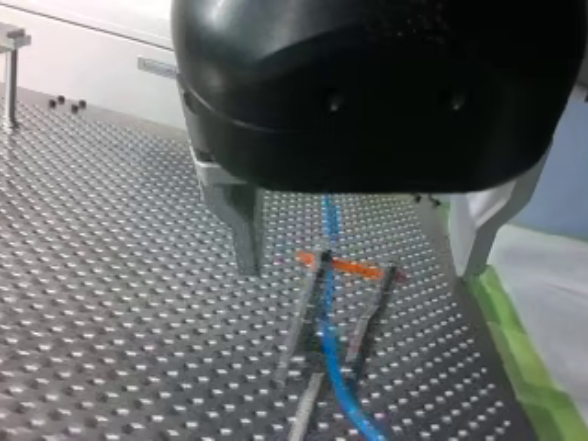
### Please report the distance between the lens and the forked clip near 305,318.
208 millimeters.

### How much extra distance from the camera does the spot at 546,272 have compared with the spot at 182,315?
278 millimeters.

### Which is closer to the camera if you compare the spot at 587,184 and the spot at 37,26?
The spot at 587,184.

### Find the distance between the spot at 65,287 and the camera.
423 millimeters.

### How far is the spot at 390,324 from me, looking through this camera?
482 millimeters.

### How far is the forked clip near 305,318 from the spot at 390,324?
291 millimeters.

